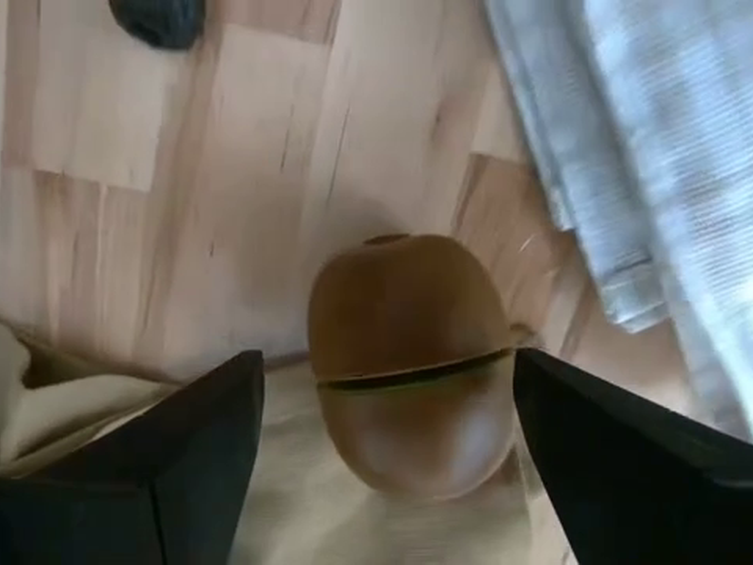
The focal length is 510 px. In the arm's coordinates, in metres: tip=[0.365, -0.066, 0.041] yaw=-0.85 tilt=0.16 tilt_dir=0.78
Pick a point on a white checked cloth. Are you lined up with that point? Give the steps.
White checked cloth: pixel (711, 77)
Going straight down, the gripper lands at: (394, 360)
Gap right in the picture ≈ 0.077 m
Gap up in the picture ≈ 0.064 m
Picture right, in the arm's axes = (cos(yaw), sin(yaw)) = (cos(-0.85), sin(-0.85)) = (0.660, -0.751)
Picture up, in the arm's axes = (-sin(yaw), cos(yaw)) = (0.751, 0.660)
Move = gap right · picture right + gap up · picture up = 0.077 · (0.660, -0.751) + 0.064 · (0.751, 0.660) = (0.099, -0.016) m
Target = tip + move = (0.365, -0.066) + (0.099, -0.016) = (0.464, -0.082) m
Length of the move = √(0.099² + (-0.016)²) = 0.100 m
Lined up (within 0.02 m)? 0.100 ≥ 0.02, so no
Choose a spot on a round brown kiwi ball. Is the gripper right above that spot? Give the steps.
Round brown kiwi ball: pixel (408, 324)
Going straight down, the gripper lands at: (394, 360)
Gap right in the picture ≈ 0.004 m
Gap up in the picture ≈ 0.007 m
Picture right, in the arm's axes = (cos(yaw), sin(yaw)) = (cos(-0.85), sin(-0.85)) = (0.660, -0.751)
Picture up, in the arm's axes = (-sin(yaw), cos(yaw)) = (0.751, 0.660)
Move = gap right · picture right + gap up · picture up = 0.004 · (0.660, -0.751) + 0.007 · (0.751, 0.660) = (0.008, 0.002) m
Target = tip + move = (0.365, -0.066) + (0.008, 0.002) = (0.373, -0.064) m
Length of the move = √(0.008² + 0.002²) = 0.008 m
Lined up (within 0.02 m)? 0.008 < 0.02, so yes
